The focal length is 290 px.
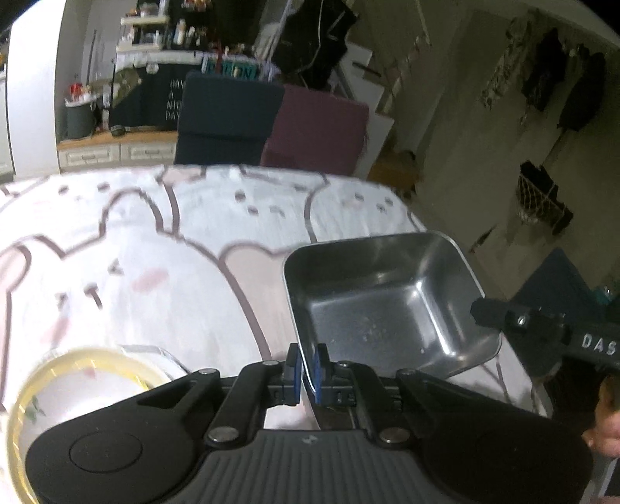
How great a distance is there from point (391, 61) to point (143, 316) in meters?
2.38

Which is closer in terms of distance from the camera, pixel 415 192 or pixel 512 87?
pixel 512 87

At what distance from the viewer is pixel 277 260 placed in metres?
0.41

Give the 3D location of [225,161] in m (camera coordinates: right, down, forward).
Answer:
(-0.350, -0.512, 1.105)

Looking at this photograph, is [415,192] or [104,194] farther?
[415,192]

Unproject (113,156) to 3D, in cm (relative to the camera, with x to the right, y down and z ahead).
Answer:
(-135.9, -88.5, 153.4)

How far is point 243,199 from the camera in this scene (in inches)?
19.13

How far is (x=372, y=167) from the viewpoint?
2.50 metres

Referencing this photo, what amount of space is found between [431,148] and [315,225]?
9.332ft

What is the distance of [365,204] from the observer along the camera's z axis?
2.005 feet

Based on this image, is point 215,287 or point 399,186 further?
point 399,186

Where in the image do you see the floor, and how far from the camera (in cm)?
(465, 194), 236.6 cm

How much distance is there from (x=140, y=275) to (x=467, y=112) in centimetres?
301.4

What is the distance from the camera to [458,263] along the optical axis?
19.6 cm

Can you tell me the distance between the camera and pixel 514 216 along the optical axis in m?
1.93

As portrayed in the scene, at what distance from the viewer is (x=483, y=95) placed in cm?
143.1

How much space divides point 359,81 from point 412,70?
1.929 feet

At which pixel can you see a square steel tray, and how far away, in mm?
[388, 302], 221 mm

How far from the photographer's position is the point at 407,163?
2.81 m
